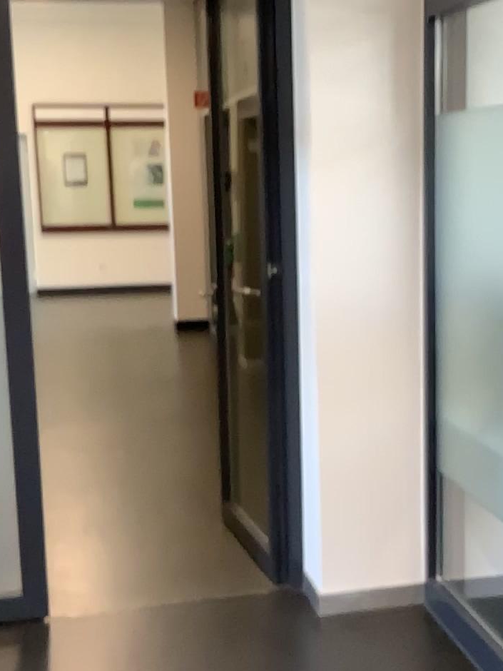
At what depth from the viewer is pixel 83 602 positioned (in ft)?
13.9

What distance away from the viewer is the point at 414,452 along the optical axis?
4.05 m

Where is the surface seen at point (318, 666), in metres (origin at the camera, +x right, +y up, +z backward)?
(0.21, -1.06, -3.65)

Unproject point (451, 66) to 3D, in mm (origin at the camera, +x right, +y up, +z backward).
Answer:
(685, 918, -3908)

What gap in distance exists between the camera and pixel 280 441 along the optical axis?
171 inches

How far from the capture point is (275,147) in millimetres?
4154

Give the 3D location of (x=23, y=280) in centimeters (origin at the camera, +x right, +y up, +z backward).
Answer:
(-78, 19, -401)

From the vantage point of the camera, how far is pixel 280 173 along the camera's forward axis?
13.6ft

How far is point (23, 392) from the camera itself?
399cm

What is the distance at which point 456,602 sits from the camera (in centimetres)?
380

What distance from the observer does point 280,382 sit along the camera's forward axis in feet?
14.1

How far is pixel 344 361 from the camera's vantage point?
397 centimetres
